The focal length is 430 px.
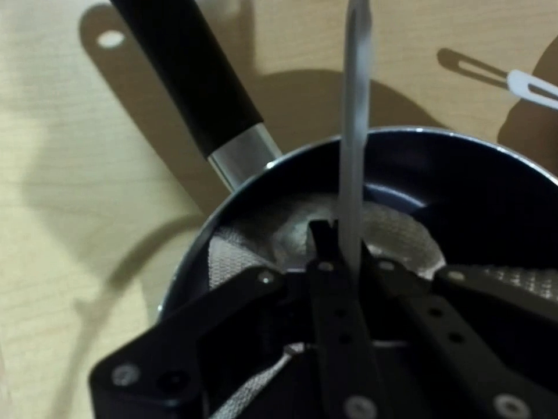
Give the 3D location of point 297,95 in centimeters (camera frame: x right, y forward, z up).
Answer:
(1.1, 26.4, 7.0)

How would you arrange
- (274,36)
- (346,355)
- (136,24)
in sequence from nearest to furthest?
(346,355), (136,24), (274,36)

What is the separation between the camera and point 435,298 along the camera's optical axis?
0.350 feet

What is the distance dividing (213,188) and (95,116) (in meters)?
0.08

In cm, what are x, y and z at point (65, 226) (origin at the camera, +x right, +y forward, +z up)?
(-12.3, 24.1, -1.0)

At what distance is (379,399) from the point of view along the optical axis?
72mm

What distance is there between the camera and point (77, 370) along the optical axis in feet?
0.78

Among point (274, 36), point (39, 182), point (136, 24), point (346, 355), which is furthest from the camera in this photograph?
point (274, 36)

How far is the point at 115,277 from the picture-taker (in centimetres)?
24.2

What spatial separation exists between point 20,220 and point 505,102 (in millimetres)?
306

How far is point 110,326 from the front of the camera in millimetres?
240

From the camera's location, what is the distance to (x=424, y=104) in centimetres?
27.4

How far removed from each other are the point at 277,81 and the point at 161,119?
0.07 meters

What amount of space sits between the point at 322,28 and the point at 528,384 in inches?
9.54

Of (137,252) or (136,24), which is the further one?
(137,252)

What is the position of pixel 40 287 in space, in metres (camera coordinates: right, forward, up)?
(-0.136, 0.237, -0.044)

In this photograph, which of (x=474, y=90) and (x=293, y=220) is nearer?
(x=293, y=220)

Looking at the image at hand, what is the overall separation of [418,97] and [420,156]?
0.302 ft

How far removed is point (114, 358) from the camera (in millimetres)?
88

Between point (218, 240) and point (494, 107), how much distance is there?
203 mm

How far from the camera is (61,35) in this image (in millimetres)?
248

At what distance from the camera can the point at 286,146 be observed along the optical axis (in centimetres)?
26.0

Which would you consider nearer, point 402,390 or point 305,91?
point 402,390
